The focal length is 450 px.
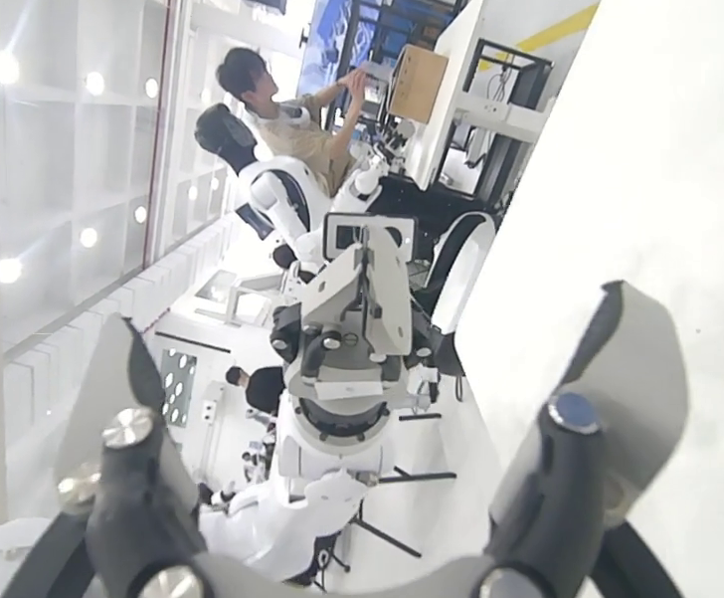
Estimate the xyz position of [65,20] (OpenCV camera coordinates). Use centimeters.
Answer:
(-226.9, -214.8, 349.8)

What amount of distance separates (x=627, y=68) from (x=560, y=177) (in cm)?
10.8

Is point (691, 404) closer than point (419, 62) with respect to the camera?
Yes

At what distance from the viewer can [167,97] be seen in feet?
16.124

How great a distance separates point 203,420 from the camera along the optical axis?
16.876ft

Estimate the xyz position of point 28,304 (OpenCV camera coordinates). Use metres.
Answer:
(-2.863, 0.048, 3.980)

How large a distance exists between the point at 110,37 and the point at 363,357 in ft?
16.454

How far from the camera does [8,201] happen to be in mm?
3435

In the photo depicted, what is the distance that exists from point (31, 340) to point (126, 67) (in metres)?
2.685

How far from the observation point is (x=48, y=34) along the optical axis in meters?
3.389

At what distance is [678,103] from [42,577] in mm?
384

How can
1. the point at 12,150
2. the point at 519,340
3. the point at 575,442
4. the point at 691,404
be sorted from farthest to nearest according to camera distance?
the point at 12,150
the point at 519,340
the point at 691,404
the point at 575,442

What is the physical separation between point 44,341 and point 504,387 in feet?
15.522

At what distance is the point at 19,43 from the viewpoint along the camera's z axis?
10.418 ft

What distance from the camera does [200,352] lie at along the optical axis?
526.4cm

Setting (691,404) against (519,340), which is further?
(519,340)

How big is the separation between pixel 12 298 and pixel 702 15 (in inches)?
183.33

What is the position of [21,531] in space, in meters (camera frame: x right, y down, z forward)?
(-0.368, 0.253, 0.508)

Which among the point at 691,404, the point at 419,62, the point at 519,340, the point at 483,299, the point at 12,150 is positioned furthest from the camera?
the point at 12,150

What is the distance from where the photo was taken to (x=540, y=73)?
2210mm

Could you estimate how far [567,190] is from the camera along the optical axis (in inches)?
16.49

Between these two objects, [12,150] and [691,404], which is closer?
[691,404]

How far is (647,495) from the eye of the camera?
24.4cm
